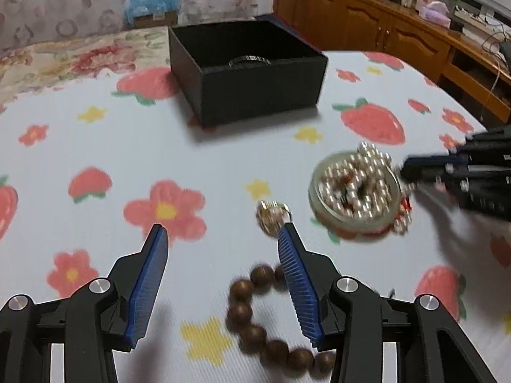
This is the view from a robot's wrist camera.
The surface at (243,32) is 43 millimetres above the work surface.
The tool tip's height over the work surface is 43 millimetres.
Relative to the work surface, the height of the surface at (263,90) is 31 millimetres.
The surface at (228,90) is 36 millimetres above the work surface.
